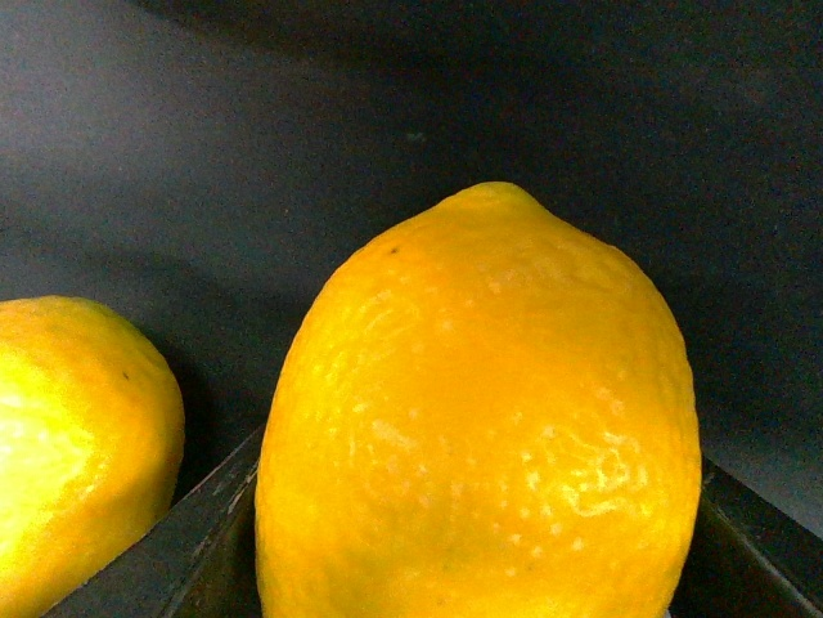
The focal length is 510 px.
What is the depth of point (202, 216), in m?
0.129
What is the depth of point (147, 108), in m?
0.132
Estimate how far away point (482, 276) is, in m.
0.065
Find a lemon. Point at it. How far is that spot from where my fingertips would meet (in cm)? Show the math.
Where the fingertips would meet: pixel (451, 430), depth ≈ 10.0 cm
Lemon: pixel (479, 385), depth ≈ 6.0 cm
Ahead = object depth - fingertip depth = 6.0 - 10.0 = -4.0 cm
Right of the fingertips ≈ 0.0 cm
Down from the fingertips ≈ -1.4 cm
Distance = √(ahead² + right² + down²) = √((-4.0)² + 0.0² + (-1.4)²) = 4.2 cm
